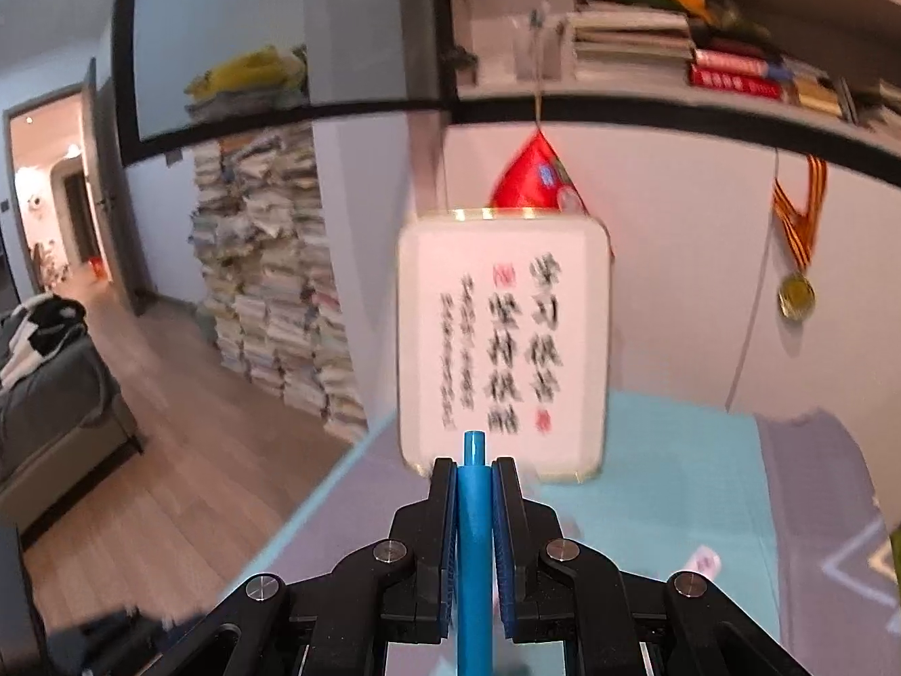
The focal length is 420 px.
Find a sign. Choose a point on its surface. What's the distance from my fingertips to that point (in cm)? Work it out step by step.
Where the fingertips would meet: pixel (475, 476), depth ≈ 12.9 cm
Sign: pixel (503, 297), depth ≈ 36.4 cm
Ahead = object depth − fingertip depth = 36.4 − 12.9 = 23.5 cm
Right of the fingertips ≈ 2.7 cm
Down from the fingertips ≈ -9.3 cm
Straight-line distance = √(ahead² + right² + down²) = √(23.5² + 2.7² + (-9.3)²) = 25.4 cm
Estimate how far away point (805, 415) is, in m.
0.534
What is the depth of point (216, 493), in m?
1.014
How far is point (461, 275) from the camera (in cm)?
36.8
